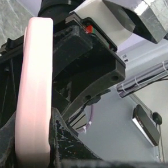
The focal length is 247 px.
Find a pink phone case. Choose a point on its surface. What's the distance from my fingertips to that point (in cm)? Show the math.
Where the fingertips would meet: pixel (39, 111), depth ≈ 14.9 cm
Pink phone case: pixel (34, 75), depth ≈ 9.3 cm
Ahead = object depth - fingertip depth = 9.3 - 14.9 = -5.6 cm
Right of the fingertips ≈ 0.0 cm
Down from the fingertips ≈ -2.0 cm
Straight-line distance = sqrt(ahead^2 + right^2 + down^2) = sqrt((-5.6)^2 + 0.0^2 + (-2.0)^2) = 5.9 cm
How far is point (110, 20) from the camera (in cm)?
20.9
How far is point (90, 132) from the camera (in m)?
0.681
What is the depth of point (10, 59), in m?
0.231
